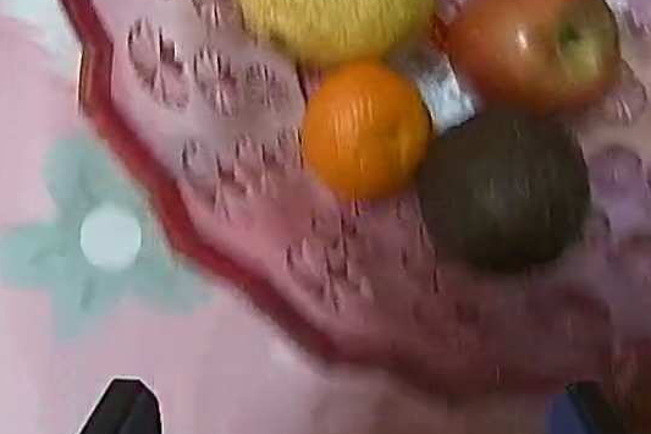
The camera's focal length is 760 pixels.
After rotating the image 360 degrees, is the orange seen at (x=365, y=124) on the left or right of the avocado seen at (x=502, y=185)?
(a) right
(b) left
(b)
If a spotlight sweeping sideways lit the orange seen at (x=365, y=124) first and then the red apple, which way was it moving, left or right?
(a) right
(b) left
(a)
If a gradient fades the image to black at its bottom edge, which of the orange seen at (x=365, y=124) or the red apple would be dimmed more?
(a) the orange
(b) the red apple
(a)
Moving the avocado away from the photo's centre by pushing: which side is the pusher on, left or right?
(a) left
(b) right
(a)
